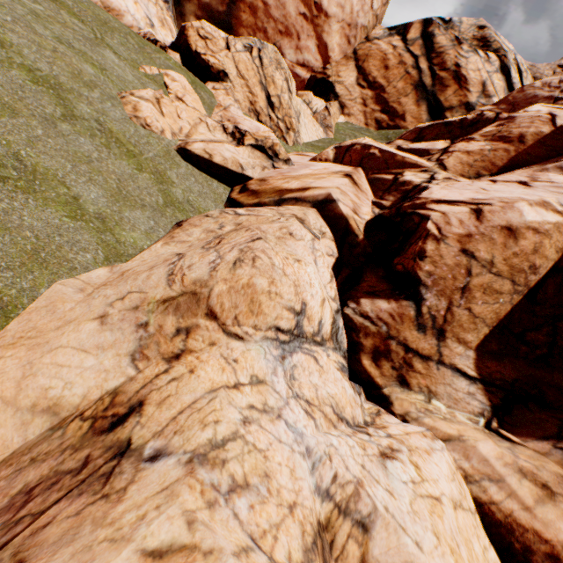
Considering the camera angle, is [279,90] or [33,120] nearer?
[33,120]

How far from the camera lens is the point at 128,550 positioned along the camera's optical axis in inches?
81.1

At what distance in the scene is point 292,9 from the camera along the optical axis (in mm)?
25609

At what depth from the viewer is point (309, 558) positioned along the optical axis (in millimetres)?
2730

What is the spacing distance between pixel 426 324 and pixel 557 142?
11605 mm

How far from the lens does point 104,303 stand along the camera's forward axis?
5.62m

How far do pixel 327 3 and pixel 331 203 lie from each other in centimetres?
2851

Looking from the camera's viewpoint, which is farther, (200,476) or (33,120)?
(33,120)

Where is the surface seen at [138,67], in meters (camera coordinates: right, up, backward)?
(-6.65, 9.97, -13.10)

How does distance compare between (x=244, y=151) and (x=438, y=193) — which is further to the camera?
(x=244, y=151)

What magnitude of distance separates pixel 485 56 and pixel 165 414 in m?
41.5

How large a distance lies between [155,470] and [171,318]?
117 inches

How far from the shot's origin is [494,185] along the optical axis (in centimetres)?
919

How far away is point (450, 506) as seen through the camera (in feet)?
14.7

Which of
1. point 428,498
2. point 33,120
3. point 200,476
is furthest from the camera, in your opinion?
point 33,120

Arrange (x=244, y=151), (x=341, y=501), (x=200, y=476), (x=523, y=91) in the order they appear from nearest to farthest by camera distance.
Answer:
(x=200, y=476)
(x=341, y=501)
(x=244, y=151)
(x=523, y=91)

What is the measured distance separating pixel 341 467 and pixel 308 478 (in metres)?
0.72

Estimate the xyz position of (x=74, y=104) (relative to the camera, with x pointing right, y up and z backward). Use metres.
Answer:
(-6.44, 5.51, -8.75)

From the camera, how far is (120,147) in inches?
356

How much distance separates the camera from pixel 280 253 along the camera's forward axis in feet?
22.1

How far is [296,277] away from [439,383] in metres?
4.40

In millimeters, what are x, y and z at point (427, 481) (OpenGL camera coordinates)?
(2427, -3316, -4664)

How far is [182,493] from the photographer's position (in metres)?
2.55
